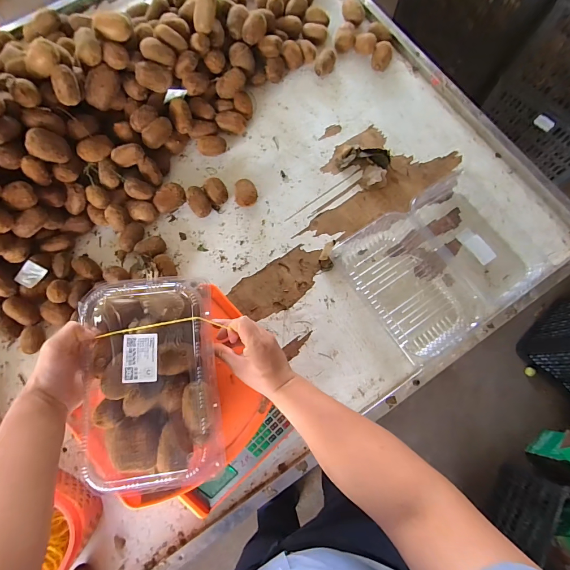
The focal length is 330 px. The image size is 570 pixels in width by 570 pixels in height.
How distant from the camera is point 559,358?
1449 mm

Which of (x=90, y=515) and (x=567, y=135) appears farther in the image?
(x=567, y=135)

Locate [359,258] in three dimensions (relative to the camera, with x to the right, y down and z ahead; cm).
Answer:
(15.2, -5.3, 70.0)

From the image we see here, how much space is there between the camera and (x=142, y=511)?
560 millimetres

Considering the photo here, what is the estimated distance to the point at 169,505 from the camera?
1.852ft

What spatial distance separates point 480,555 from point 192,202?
0.664 m

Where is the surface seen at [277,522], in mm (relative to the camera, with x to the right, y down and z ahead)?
(-25, 789, 1081)

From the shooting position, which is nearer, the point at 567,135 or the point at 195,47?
the point at 195,47

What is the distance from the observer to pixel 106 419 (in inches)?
16.52

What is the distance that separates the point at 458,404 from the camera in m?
1.419

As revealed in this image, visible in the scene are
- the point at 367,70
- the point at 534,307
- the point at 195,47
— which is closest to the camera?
the point at 195,47

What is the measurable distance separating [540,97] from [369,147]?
1.022 meters

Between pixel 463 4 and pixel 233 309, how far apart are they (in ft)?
5.008

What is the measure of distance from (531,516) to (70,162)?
184.4cm

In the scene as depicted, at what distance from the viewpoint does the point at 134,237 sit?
0.661 metres

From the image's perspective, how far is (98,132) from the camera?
0.662m

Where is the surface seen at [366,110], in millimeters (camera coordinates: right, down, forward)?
(190, -407, 808)

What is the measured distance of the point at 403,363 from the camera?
644 mm

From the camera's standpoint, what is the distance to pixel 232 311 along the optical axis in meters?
0.529

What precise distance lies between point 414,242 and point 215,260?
0.409 meters

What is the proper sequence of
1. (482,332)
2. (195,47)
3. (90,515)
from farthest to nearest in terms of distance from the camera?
(195,47) > (482,332) > (90,515)

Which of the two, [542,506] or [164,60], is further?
[542,506]

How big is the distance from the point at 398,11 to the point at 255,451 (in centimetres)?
178.8
